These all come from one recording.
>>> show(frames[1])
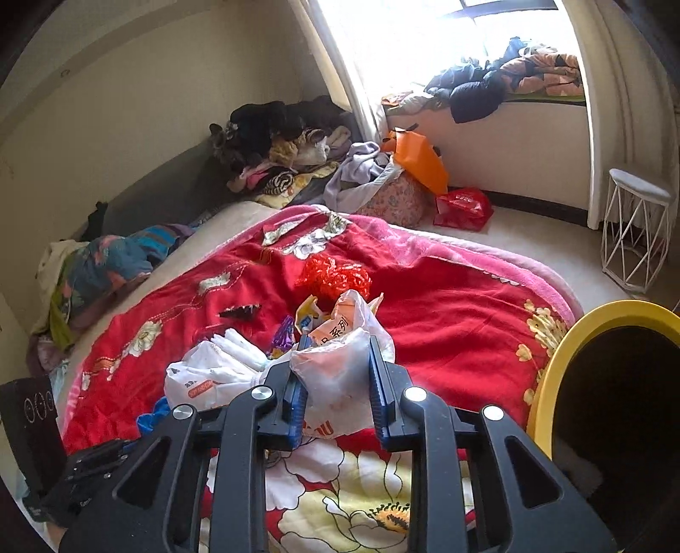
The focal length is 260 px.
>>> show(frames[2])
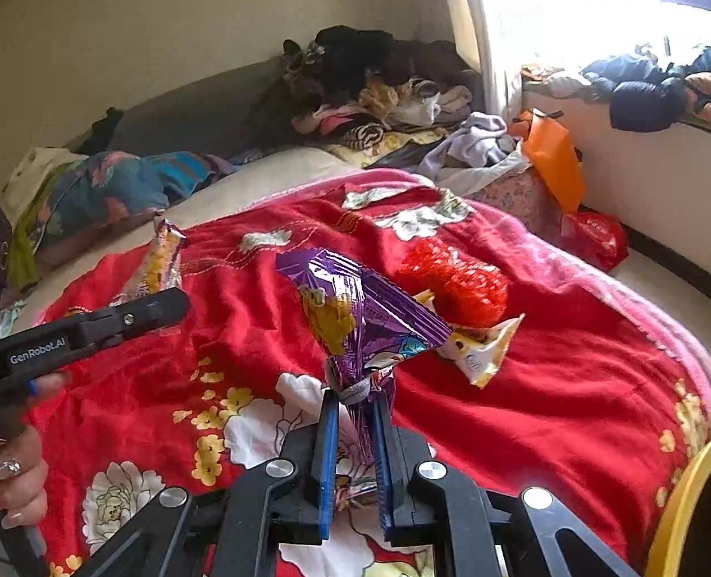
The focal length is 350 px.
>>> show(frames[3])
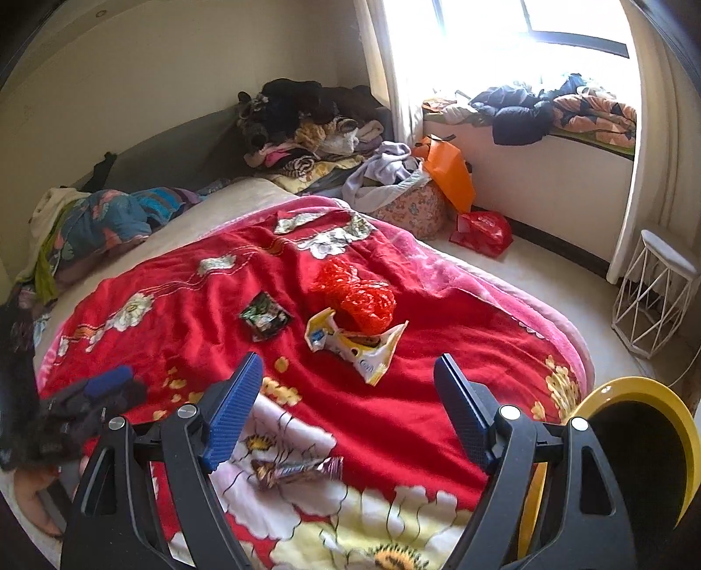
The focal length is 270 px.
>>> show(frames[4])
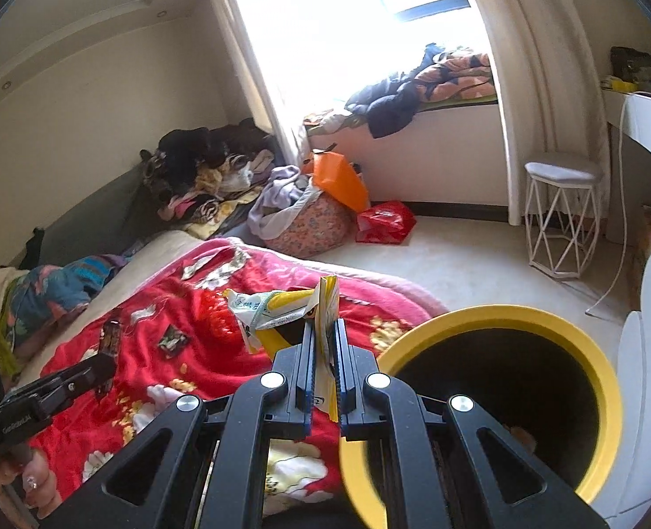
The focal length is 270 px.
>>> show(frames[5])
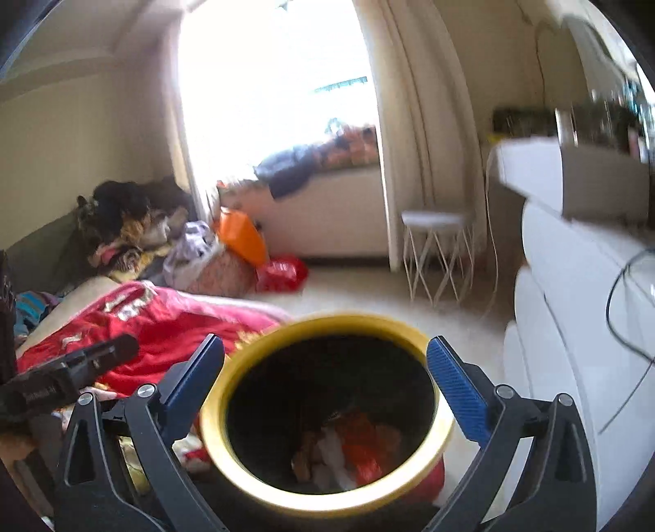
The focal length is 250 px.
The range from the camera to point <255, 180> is 173.3 cm.
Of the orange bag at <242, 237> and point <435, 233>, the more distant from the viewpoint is the orange bag at <242, 237>.
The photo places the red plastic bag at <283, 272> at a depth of 164.9 cm.
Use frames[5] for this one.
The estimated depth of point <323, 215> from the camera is 163.7 cm.
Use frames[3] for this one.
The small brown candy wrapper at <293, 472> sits 17.3 cm from the camera.
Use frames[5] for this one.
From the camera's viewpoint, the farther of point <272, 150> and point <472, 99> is point <272, 150>.
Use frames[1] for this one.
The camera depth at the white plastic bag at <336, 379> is 9.3 cm.
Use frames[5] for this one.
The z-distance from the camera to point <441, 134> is 104.5 cm.
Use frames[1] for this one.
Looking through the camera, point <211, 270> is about 66.9 cm away.
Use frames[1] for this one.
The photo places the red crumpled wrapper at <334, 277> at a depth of 30.3 cm.
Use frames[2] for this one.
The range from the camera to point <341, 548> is 16.4 cm.
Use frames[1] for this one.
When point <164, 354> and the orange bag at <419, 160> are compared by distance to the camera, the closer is point <164, 354>.
